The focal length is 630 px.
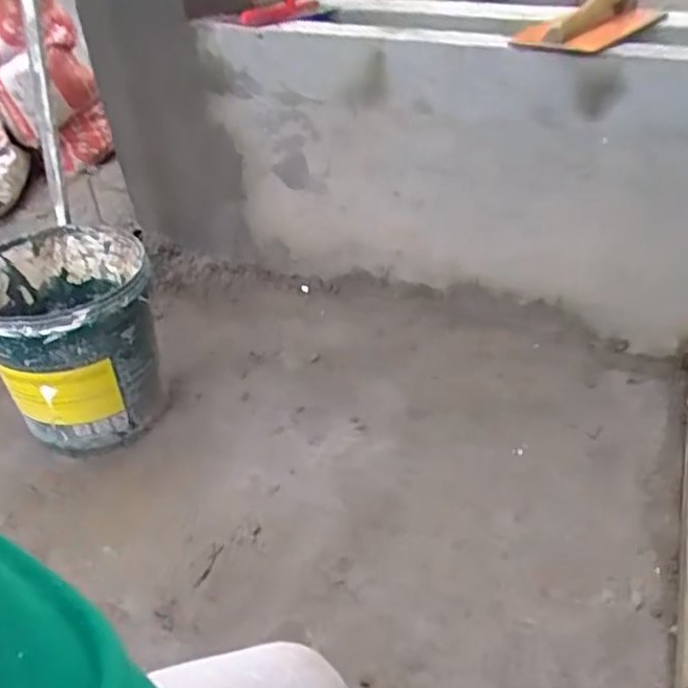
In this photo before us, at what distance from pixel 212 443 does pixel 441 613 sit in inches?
21.22

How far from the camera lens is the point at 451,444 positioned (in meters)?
1.15

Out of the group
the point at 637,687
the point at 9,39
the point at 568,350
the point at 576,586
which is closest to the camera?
the point at 637,687

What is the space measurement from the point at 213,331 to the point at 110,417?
15.81 inches

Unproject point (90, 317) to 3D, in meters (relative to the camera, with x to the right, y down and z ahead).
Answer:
(-0.386, -0.040, 0.978)

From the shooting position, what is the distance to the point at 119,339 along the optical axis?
40.76 inches

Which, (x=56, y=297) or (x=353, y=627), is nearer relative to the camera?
(x=353, y=627)

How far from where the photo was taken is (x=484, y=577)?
939mm

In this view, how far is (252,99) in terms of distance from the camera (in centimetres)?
134.2

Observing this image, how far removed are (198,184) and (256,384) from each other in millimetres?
523

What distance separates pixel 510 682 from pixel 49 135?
4.266 feet

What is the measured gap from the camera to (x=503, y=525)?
100.2cm

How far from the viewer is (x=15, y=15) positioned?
5.592 feet

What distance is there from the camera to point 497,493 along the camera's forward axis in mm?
1048

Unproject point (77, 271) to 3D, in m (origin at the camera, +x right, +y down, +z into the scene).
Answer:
(-0.505, -0.138, 1.215)

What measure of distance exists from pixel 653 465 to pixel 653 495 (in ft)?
0.21

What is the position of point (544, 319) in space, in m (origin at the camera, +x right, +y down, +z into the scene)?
(0.426, -0.052, 1.321)

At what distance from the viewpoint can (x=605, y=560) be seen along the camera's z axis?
3.085 feet

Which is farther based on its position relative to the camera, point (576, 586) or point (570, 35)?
point (570, 35)

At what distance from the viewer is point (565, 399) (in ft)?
4.25

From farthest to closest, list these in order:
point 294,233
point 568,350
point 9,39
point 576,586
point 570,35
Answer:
point 9,39 > point 294,233 > point 568,350 > point 570,35 > point 576,586

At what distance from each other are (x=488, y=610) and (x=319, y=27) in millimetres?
1141
